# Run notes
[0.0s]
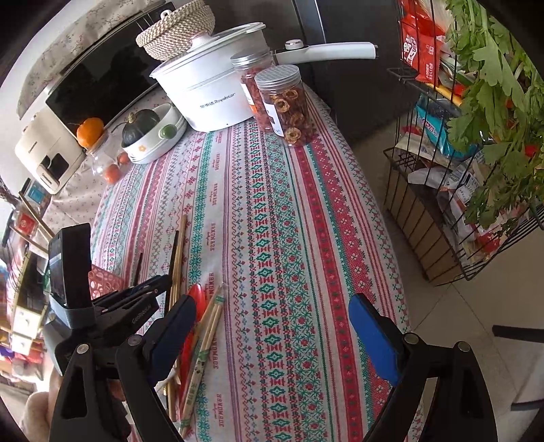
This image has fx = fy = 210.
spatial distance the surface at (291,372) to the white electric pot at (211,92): 0.393 m
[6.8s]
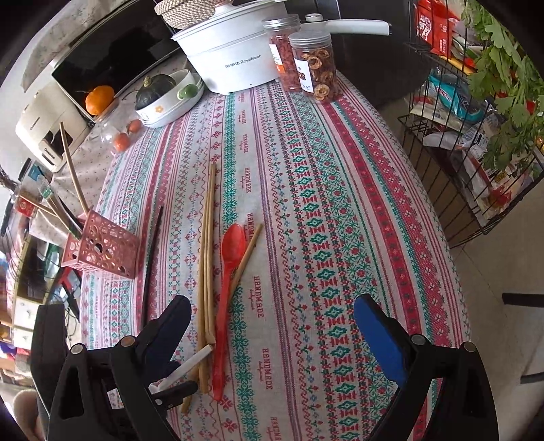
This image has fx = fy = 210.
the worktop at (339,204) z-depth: 0.204 m
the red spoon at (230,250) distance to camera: 0.211 m
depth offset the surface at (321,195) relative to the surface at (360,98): -0.042 m
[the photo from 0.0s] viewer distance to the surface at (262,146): 0.309 m
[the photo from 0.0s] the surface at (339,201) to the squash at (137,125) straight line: 0.421 m
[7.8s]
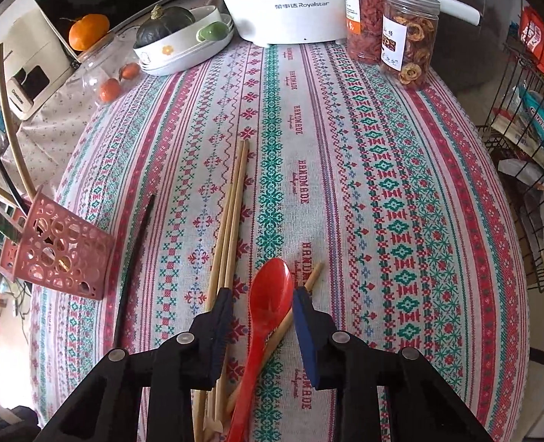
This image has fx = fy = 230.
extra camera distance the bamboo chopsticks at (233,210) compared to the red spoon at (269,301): 0.031 m
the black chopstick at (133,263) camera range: 0.176 m
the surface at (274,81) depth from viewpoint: 0.234 m
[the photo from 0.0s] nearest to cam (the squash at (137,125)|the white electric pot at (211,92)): The white electric pot
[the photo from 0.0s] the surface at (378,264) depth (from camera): 0.185 m
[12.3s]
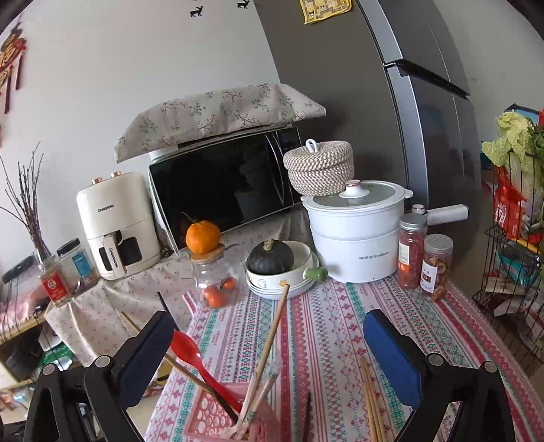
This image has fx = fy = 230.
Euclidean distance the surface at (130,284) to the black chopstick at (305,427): 0.578 m
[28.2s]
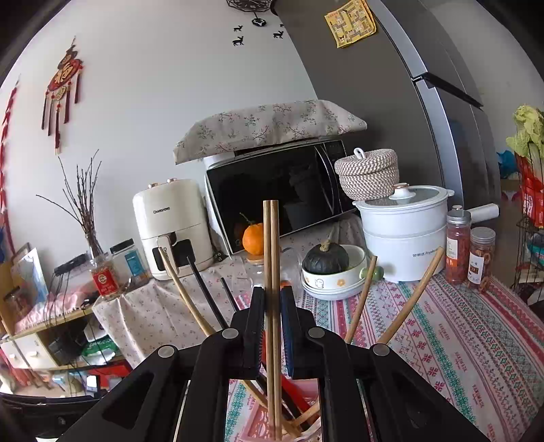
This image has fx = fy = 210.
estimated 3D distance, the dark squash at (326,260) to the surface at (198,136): 0.417 m
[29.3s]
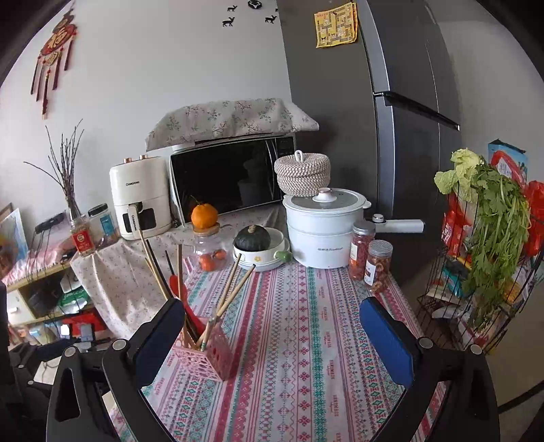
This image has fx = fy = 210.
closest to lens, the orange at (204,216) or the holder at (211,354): The holder
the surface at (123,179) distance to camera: 0.561 m
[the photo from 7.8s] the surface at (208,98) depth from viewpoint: 0.245 m
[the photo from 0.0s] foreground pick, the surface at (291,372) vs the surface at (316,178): The surface at (291,372)
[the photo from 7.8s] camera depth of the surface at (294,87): 0.225 m
